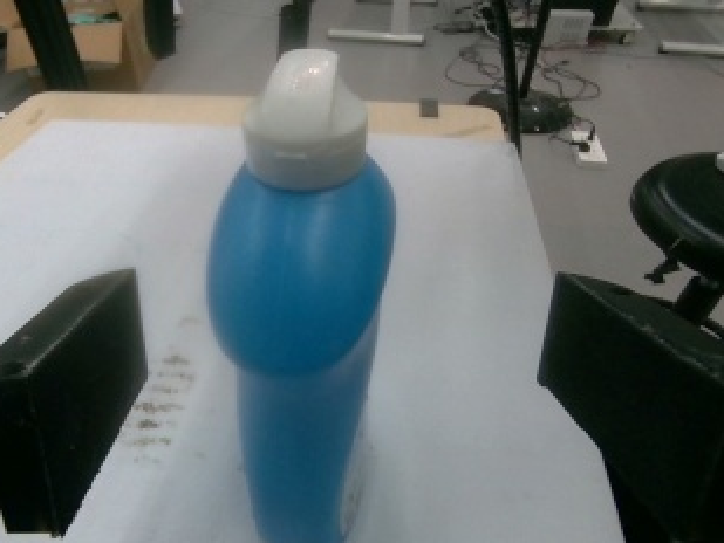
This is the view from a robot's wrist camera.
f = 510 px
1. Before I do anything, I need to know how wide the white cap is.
3 cm
